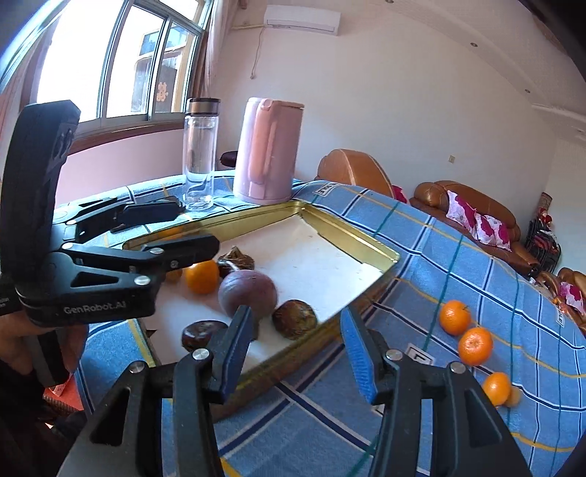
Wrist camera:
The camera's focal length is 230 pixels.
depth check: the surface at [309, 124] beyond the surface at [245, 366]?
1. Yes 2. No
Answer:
1.
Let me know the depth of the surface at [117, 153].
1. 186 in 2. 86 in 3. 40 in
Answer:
3.
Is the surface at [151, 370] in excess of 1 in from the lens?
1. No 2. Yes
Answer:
2.
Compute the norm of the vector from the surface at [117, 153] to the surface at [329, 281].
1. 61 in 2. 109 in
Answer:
1.
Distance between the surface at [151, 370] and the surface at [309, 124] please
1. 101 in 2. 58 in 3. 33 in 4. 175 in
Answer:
1.
